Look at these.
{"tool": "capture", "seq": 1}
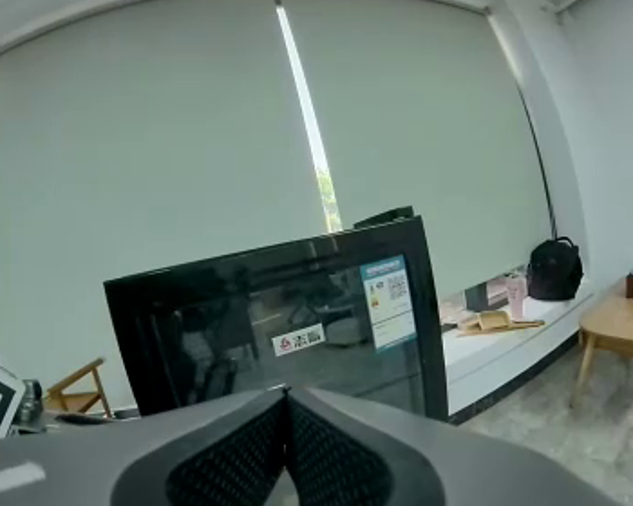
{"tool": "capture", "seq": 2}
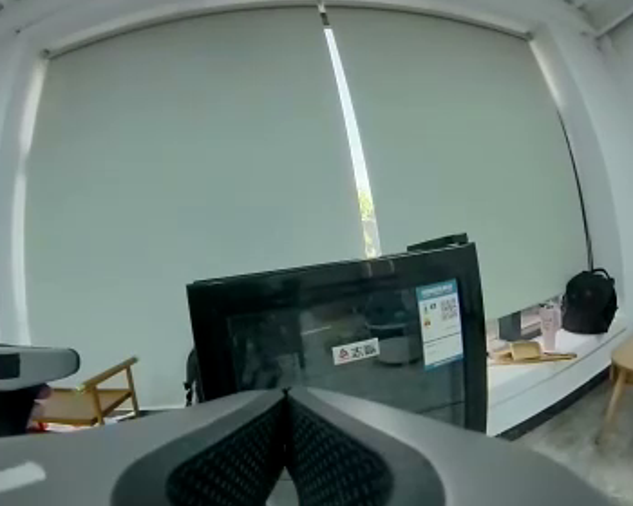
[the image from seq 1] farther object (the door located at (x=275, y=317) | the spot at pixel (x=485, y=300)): spot at pixel (x=485, y=300)
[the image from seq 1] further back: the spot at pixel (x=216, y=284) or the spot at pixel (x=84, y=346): spot at pixel (x=84, y=346)
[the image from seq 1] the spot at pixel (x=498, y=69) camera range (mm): 1739
